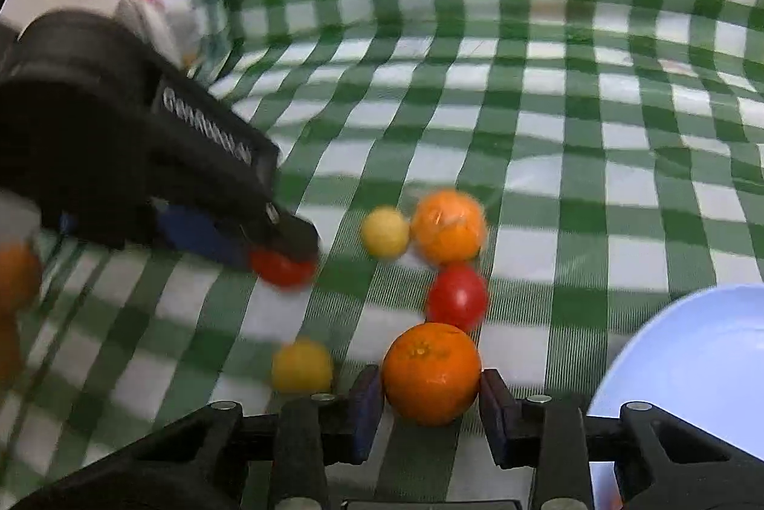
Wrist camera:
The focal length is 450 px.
- the light blue plate z-depth (cm): 17.7
- the small yellowish fruit at (383, 228) real width (cm): 2.6
- distance the light blue plate at (723, 359) to the orange at (430, 367) (cm): 14.6
- farther one between the tomato at (457, 299) and the orange at (430, 367): tomato
- the small yellowish fruit at (383, 228) camera distance (cm): 23.2
